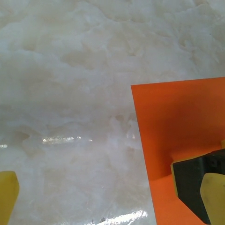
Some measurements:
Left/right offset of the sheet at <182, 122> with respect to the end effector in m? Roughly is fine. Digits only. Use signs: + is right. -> 0.09
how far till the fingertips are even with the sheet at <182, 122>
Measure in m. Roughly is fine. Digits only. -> 0.14
